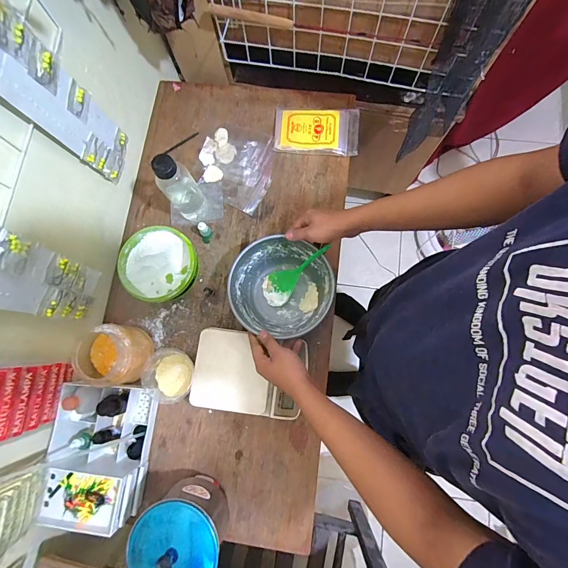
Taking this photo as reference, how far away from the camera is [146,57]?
75.4cm

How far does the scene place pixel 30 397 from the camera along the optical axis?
492 mm

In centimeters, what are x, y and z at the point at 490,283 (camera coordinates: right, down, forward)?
(18.1, 0.0, 28.6)

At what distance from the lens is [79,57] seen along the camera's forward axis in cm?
56.3

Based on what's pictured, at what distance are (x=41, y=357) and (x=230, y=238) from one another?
16.02 inches

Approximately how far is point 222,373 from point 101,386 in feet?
0.724

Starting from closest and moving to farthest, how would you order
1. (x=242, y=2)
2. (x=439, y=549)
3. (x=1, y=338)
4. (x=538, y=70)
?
(x=439, y=549), (x=1, y=338), (x=242, y=2), (x=538, y=70)

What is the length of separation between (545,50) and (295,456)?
1432 mm

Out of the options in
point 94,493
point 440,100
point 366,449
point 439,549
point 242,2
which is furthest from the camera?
point 440,100

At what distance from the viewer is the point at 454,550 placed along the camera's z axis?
1.005 feet

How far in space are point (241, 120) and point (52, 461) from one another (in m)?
0.788

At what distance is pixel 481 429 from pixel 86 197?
70.7cm

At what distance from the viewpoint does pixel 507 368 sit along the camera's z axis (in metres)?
0.251

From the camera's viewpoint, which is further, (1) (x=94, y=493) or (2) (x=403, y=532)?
(1) (x=94, y=493)

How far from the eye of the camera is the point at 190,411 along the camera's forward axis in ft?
2.169

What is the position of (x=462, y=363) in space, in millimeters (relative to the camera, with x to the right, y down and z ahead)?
(166, 73, 302)

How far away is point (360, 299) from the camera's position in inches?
55.87

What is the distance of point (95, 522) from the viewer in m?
0.545

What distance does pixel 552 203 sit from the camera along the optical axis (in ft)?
0.881

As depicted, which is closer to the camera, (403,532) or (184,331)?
(403,532)

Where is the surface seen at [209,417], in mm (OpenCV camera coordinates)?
(-150, 271, 658)

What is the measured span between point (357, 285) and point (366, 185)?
42.6 cm

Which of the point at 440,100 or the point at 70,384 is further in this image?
the point at 440,100
